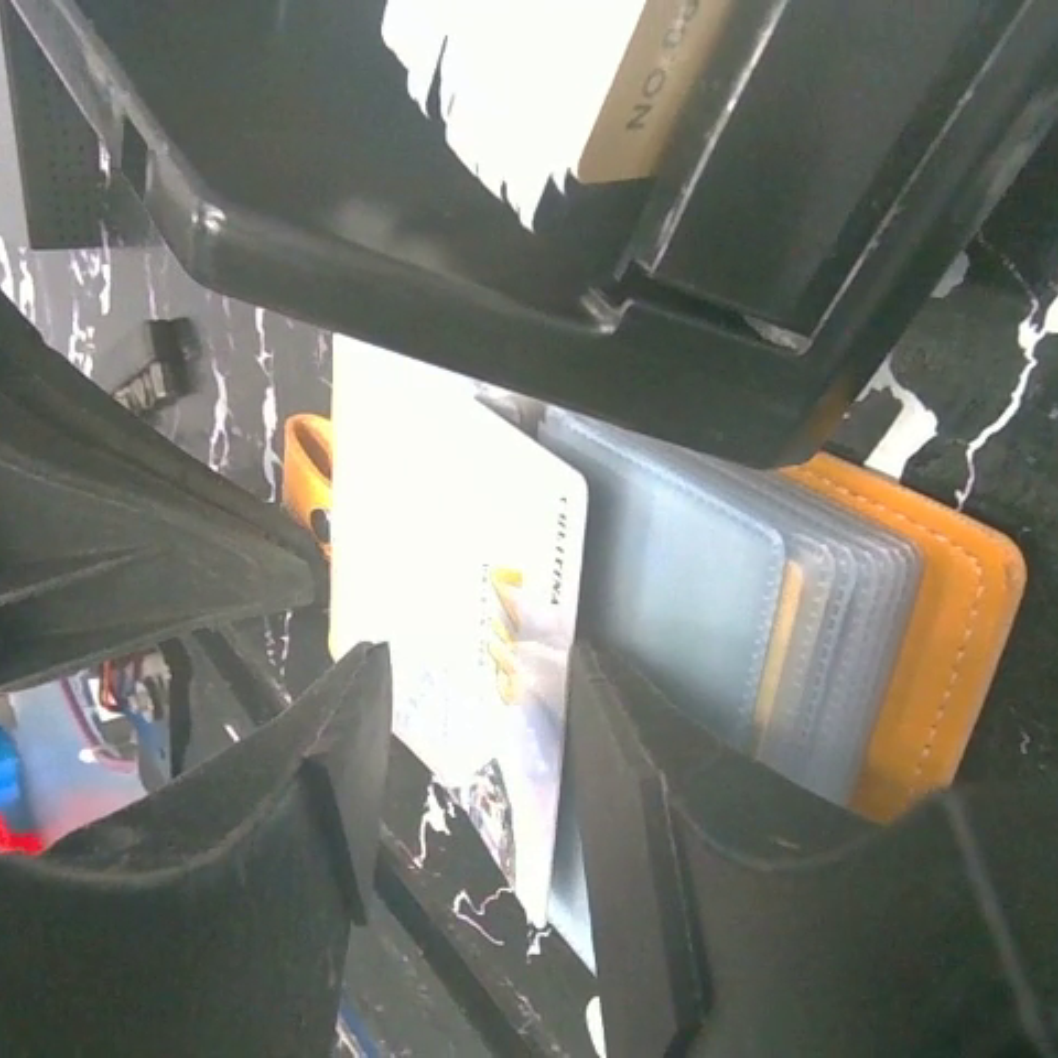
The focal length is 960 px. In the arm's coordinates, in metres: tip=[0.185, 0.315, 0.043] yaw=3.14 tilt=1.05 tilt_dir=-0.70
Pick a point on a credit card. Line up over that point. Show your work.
Credit card: at (461, 554)
Where the gripper would land: (538, 643)
Error right in the image ≈ -0.025 m
Error up in the image ≈ 0.008 m
Image right, in the arm's axes = (cos(yaw), sin(yaw)) = (cos(3.14), sin(3.14)) = (-1.000, 0.002)
Image up, in the arm's axes = (-sin(yaw), cos(yaw)) = (-0.002, -1.000)
Move = error right × image right + error up × image up = -0.025 × (-1.000, 0.002) + 0.008 × (-0.002, -1.000) = (0.025, -0.008) m
New position = tip + move = (0.185, 0.315) + (0.025, -0.008) = (0.210, 0.307) m
Length of the move = √(0.025² + (-0.008)²) = 0.026 m
Lined up before moving (within 0.02 m)? 0.026 ≥ 0.02, so no
